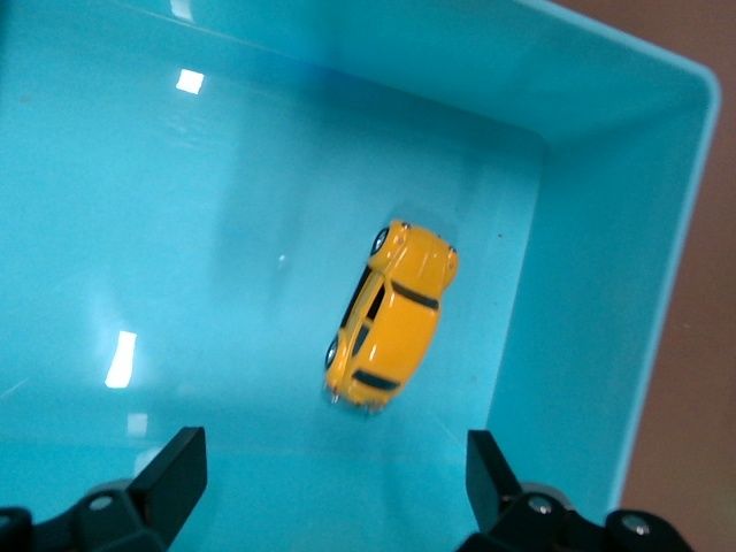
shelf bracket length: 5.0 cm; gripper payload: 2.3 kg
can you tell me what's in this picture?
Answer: a yellow toy car sits inside a shiny blue plastic bin, with two black gripper fingers showing at the bottom edge.
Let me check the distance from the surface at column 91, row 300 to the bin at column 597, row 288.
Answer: 26.6 cm
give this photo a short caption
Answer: toy car in a plastic bin
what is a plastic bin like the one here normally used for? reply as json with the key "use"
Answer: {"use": "holding and storing things"}
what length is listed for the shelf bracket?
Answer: the shelf bracket's length is listed as 5.0 cm.
